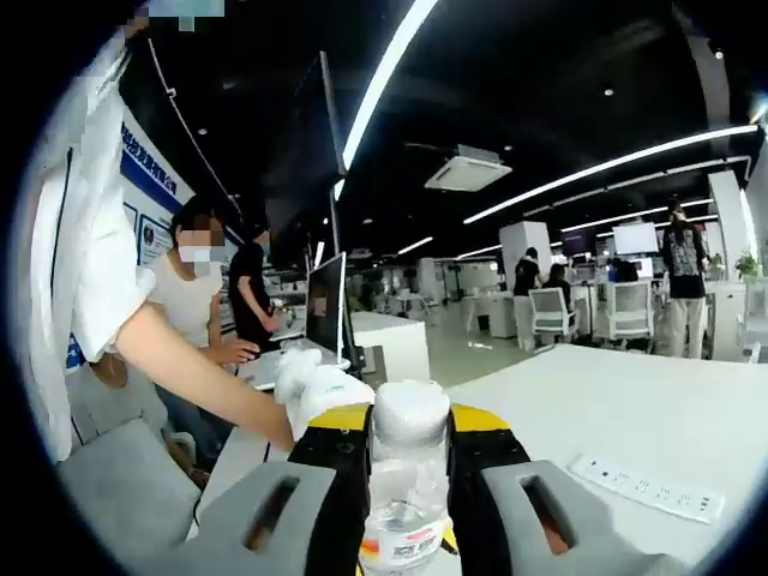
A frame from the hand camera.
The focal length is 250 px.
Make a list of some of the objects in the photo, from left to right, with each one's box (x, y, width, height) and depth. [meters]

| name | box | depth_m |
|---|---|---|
| computer monitor | [306, 252, 40, 109] | 0.611 |
| ceiling air conditioner | [425, 145, 86, 47] | 2.888 |
| white office chair | [529, 288, 51, 50] | 2.513 |
| computer monitor | [562, 229, 33, 28] | 2.772 |
| computer monitor | [574, 264, 21, 19] | 2.736 |

